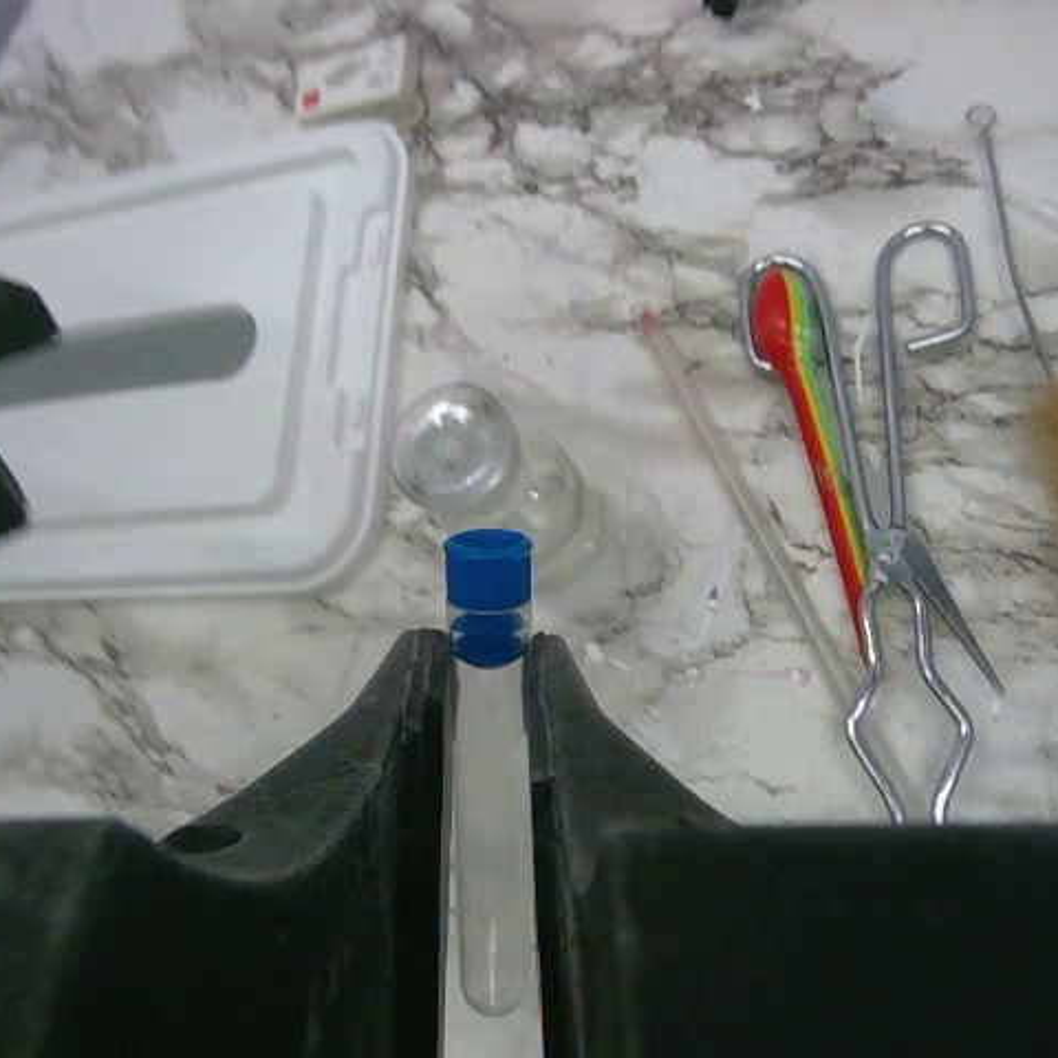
Splitting the image with a vertical line between the white lid and the blue cap at (483, 552), is the white lid in the left or right part? Answer: Left
From the viewpoint of someone looking back toward the camera, is the blue cap at (483, 552) left of the white lid? Answer: Yes
